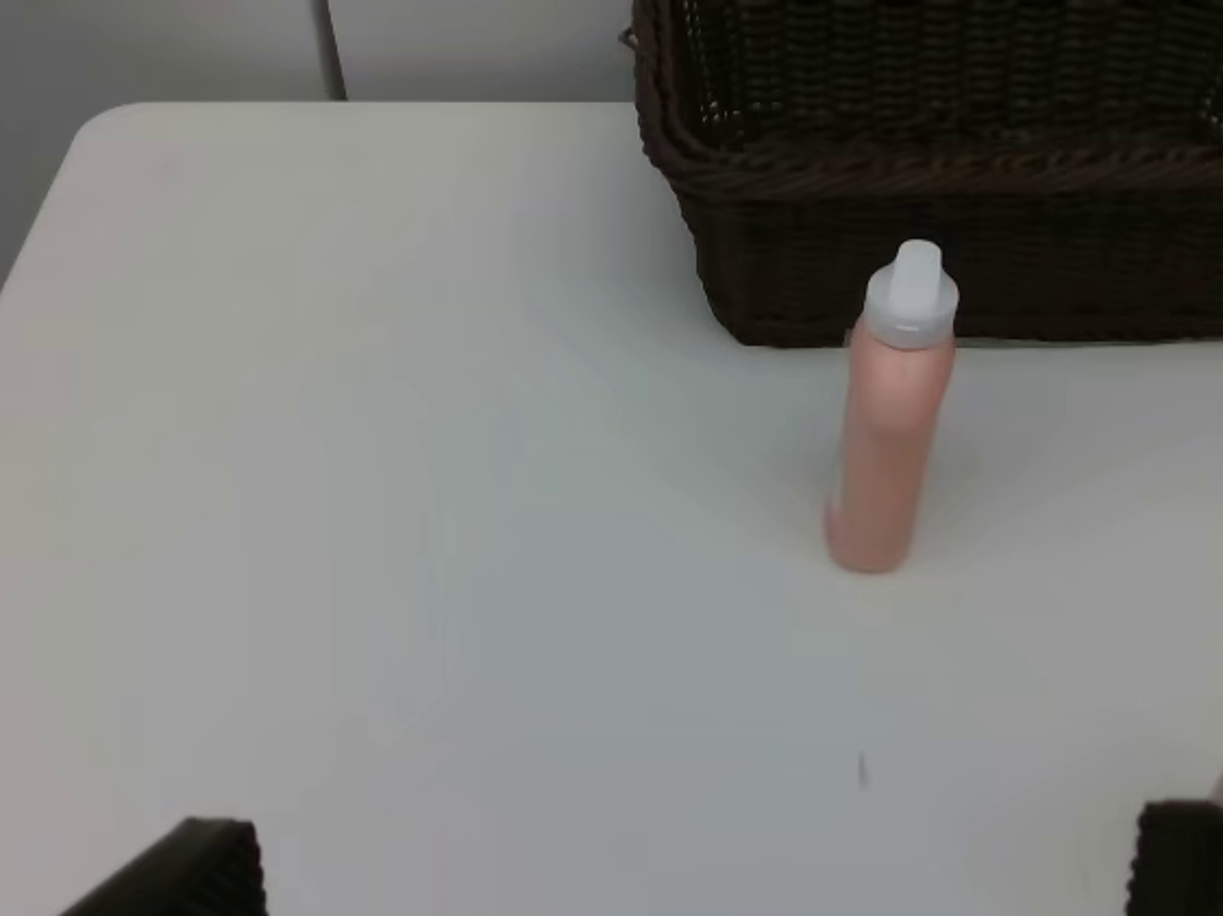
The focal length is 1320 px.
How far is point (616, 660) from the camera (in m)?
0.44
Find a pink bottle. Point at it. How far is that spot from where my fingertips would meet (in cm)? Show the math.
Where the fingertips would meet: pixel (696, 851), depth ≈ 12.4 cm
Pink bottle: pixel (893, 425), depth ≈ 41.1 cm
Ahead = object depth − fingertip depth = 41.1 − 12.4 = 28.7 cm
Right of the fingertips ≈ 6.9 cm
Down from the fingertips ≈ -6.3 cm
Distance = √(ahead² + right² + down²) = √(28.7² + 6.9² + (-6.3)²) = 30.2 cm
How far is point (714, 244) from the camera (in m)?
0.50
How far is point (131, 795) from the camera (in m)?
0.41
